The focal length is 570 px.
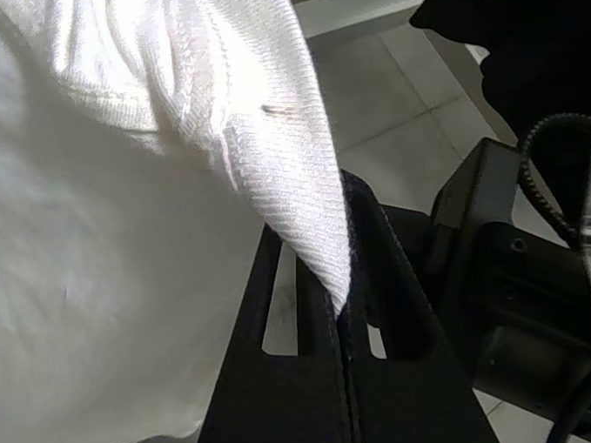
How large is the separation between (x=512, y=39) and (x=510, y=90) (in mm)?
58

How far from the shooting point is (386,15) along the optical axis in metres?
1.343

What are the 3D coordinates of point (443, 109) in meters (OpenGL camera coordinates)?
(0.356, 0.273, -1.384)

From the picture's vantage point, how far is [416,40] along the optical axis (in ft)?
4.707

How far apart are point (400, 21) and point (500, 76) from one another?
0.845 m

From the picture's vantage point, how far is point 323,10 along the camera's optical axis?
1.155m

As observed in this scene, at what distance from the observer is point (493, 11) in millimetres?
595

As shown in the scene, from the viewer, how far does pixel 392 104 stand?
52.33 inches

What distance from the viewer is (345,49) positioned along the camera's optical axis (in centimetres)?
134.3

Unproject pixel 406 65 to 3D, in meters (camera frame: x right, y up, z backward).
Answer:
(0.268, 0.382, -1.393)

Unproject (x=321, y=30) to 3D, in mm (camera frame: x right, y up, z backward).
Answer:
(55, 414, -1220)

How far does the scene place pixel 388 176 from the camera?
124.9 centimetres

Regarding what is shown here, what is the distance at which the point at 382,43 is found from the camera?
4.568ft

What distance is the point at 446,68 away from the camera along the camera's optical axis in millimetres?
1439
